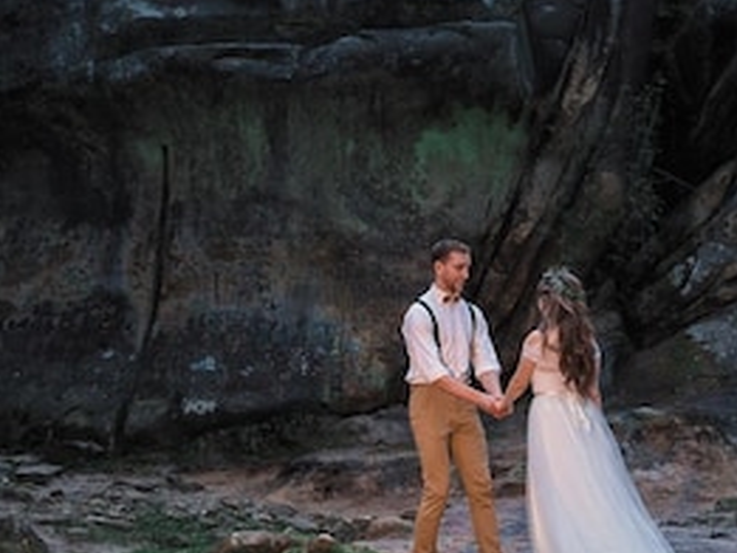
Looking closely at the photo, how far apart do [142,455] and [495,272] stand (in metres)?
4.91

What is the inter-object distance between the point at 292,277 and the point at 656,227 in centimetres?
492

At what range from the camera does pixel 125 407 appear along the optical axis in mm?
17999

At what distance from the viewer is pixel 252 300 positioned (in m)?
18.2

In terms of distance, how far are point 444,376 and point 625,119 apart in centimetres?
1168

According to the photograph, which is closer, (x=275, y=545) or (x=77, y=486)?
(x=275, y=545)

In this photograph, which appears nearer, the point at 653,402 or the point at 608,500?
the point at 608,500

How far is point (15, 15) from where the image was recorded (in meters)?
18.7

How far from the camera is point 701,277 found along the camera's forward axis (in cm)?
1859

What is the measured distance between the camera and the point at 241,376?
1801 centimetres

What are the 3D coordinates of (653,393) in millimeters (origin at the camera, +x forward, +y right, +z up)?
(17890, 3457, -1422)

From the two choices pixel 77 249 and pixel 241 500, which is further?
pixel 77 249

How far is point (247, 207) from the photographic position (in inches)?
724

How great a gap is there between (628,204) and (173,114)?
5.93 metres

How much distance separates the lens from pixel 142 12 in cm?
1818

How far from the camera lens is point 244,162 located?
60.2 feet

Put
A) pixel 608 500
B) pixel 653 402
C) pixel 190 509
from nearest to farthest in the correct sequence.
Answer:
pixel 608 500
pixel 190 509
pixel 653 402

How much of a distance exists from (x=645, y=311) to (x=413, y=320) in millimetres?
10746

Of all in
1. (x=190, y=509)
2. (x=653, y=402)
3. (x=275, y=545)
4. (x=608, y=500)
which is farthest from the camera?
(x=653, y=402)

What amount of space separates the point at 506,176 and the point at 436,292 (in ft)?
33.2

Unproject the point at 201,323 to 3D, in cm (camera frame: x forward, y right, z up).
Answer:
(1821, -200, -56)

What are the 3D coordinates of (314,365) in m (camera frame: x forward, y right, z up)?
(18.01, -0.64, -1.07)

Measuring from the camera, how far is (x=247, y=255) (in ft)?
60.1
